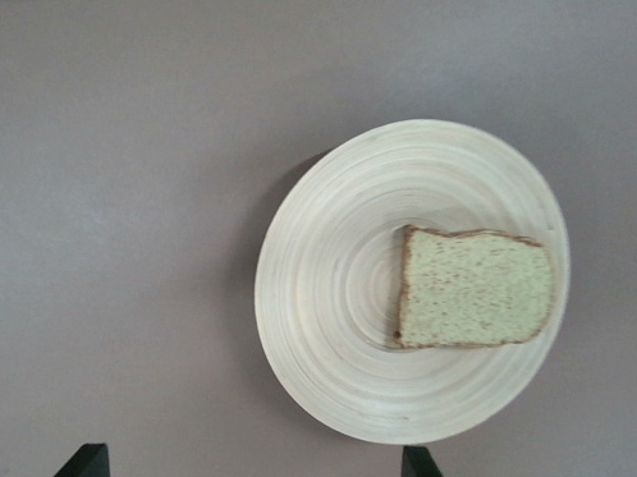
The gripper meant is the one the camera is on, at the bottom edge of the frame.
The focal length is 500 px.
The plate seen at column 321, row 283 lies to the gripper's right.
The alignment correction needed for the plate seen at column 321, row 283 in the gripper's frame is 42 mm to the right and 40 mm up.
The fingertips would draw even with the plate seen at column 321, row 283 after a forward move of 306 mm.
